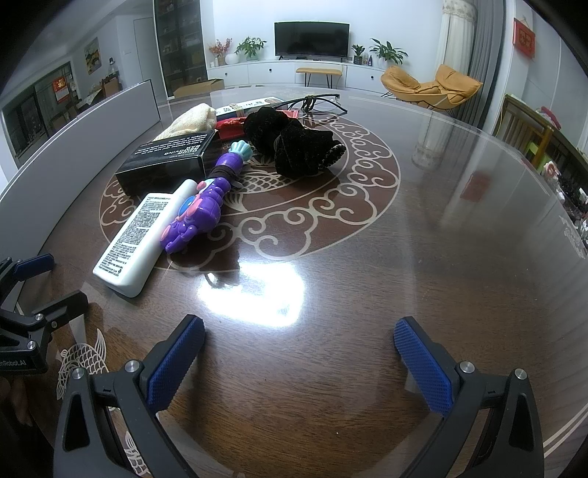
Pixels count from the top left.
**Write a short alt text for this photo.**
A robot gripper reaches over a glossy wooden table with a cluster of small items on it.

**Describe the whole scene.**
A shiny brown table with a decorative swirling pattern fills most of the view, and a group of items including a black box, a white container and a purple toy-like object sits on its left side. Black gripper fingers with blue pads reach in from the bottom and left edges. Behind the table is a bright room with a screen on a white cabinet, green plants and a tan chair.

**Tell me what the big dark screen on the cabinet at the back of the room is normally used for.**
It looks like a television, which is normally used for watching programmes and videos.

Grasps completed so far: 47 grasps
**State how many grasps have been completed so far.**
47 grasps have been completed so far.

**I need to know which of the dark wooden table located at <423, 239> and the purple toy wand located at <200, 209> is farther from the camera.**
the dark wooden table

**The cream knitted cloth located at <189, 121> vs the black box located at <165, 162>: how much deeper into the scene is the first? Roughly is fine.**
approx. 4 cm

